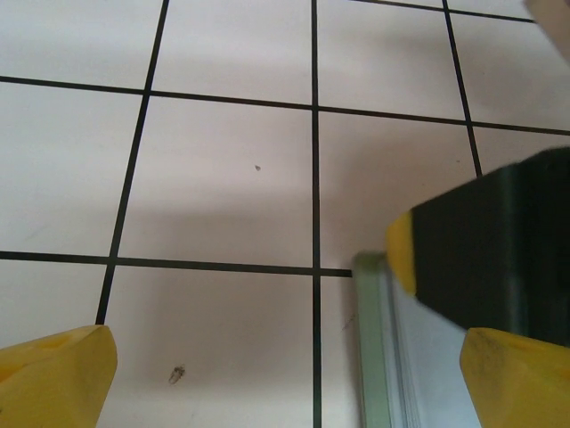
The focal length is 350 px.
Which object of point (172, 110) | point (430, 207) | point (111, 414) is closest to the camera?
point (430, 207)

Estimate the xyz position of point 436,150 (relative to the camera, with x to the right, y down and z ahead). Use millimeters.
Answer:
(93, -40, 213)

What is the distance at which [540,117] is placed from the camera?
232 mm

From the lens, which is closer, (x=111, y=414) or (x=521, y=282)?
(x=521, y=282)

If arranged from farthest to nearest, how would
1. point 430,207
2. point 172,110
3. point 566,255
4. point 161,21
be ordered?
1. point 161,21
2. point 172,110
3. point 430,207
4. point 566,255

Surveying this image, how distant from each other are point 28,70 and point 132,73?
0.057 meters

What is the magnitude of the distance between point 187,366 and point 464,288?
0.118 m

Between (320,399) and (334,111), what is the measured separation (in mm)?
157

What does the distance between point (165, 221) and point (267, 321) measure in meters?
0.071

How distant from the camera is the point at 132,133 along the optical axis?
7.64 inches

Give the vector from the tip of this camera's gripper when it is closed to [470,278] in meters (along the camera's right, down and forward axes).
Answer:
(0.060, -0.014, 0.021)

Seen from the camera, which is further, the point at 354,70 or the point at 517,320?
the point at 354,70

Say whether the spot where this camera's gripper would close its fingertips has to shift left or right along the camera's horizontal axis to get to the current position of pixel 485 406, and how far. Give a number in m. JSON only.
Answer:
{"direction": "right", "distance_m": 0.048}

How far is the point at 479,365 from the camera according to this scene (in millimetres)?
87

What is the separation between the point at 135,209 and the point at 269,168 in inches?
2.89

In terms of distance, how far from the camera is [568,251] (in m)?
0.099

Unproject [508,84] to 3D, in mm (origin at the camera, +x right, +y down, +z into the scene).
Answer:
(154, -90, 239)

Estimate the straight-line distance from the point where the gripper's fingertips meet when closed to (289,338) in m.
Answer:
0.075

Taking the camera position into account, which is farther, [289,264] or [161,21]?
[161,21]

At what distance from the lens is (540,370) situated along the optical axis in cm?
6.9

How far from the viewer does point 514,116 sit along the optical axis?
0.230 meters

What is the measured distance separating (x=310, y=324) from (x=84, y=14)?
231 millimetres

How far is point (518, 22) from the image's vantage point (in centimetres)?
26.3

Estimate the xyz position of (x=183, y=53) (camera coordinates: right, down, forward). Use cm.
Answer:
(-6.2, -10.1, 21.8)

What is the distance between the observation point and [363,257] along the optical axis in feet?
0.601

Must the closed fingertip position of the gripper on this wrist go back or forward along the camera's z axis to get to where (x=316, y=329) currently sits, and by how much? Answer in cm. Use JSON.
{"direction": "forward", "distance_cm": 7.4}

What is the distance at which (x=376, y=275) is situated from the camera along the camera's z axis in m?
0.180
